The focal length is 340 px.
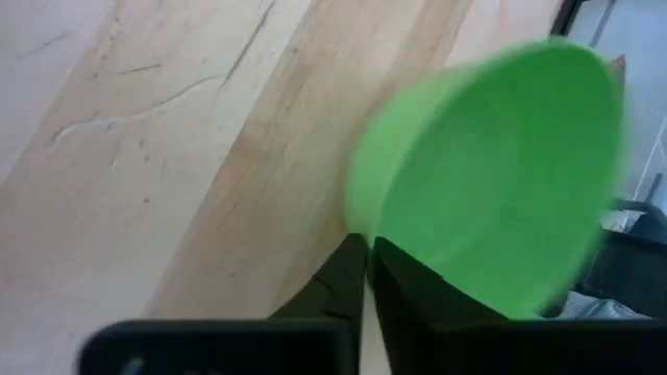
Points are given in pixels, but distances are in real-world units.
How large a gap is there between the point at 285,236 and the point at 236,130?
1.90 inches

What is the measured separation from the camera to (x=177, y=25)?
0.106m

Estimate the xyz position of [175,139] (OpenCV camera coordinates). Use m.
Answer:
(-0.053, -0.017, 0.111)

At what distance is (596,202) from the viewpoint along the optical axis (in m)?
0.149

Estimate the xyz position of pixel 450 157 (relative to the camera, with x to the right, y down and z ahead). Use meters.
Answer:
(0.055, -0.016, 0.163)

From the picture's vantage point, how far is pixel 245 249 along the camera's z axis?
0.133 metres

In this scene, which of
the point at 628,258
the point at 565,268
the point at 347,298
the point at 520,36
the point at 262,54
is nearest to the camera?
the point at 347,298

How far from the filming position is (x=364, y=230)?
115 mm

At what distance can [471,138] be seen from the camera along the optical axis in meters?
0.162

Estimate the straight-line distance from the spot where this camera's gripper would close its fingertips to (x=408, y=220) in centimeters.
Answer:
5.8

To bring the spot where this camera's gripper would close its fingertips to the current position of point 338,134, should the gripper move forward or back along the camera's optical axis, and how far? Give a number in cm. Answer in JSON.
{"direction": "forward", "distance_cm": 4.1}

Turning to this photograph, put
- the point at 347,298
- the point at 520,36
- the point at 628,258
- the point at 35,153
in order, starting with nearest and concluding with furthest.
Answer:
the point at 347,298 < the point at 35,153 < the point at 520,36 < the point at 628,258

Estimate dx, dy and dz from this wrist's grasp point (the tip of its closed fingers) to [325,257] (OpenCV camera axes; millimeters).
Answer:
(-15, 12, 48)

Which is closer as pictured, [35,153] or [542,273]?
[35,153]

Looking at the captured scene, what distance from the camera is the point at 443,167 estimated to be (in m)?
0.164

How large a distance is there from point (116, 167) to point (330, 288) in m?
0.079

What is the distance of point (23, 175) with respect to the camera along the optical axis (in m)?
0.091

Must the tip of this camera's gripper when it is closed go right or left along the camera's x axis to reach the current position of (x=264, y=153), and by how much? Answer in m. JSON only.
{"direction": "left", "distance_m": 0.038}

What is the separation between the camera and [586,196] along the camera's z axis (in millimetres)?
153

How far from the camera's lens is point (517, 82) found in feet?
0.458

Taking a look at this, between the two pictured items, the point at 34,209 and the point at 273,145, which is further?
the point at 273,145

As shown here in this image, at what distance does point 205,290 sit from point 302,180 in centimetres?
5.7

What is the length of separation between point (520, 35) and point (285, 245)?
0.683 feet

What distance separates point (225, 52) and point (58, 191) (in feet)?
0.219

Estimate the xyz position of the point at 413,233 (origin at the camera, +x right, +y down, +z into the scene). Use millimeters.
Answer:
(37, 21, 165)

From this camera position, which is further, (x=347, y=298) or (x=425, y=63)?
(x=425, y=63)
